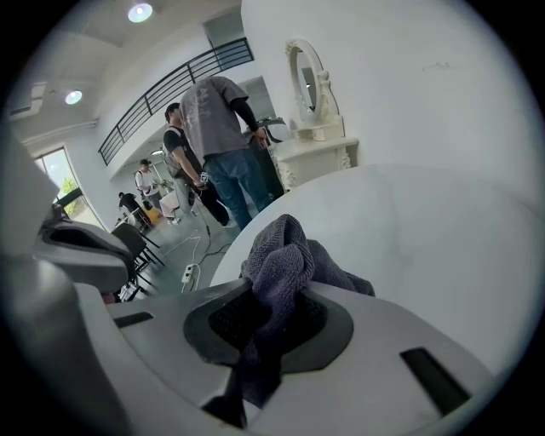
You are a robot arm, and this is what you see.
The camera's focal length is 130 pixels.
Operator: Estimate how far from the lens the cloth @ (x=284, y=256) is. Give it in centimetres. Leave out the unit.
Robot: 8.3
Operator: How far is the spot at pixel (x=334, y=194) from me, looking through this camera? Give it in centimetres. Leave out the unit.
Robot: 22.2
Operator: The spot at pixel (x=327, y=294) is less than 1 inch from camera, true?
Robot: no
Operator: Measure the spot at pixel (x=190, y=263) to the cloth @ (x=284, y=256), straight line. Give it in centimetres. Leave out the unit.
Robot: 175.9
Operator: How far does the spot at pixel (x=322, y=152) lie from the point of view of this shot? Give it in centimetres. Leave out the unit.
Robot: 61.3
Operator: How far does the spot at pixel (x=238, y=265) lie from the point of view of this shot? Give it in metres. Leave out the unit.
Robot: 0.162
